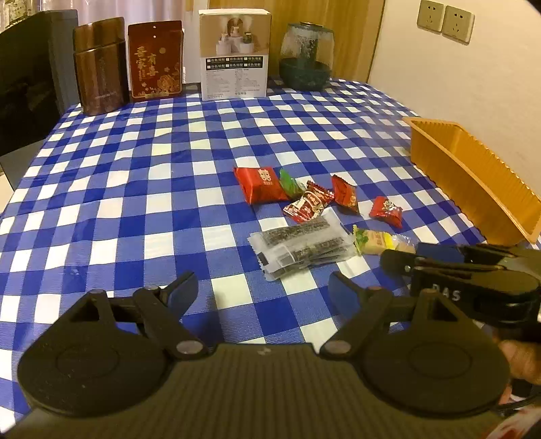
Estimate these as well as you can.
In the real scene, the spot at 89,127 and the spot at 196,238 are separated by 13.6 in, point to point.
In the real scene, the spot at 256,172 and the spot at 261,218 are separated by 1.9 in, point to point.
In the real scene, the spot at 405,281 and the spot at 365,323 are separated by 6.6 in, point to point.
Relative to the camera, the spot at 365,323 sits at a depth of 2.8 in.
The spot at 390,218 lies at roughly 9.9 in from the camera.
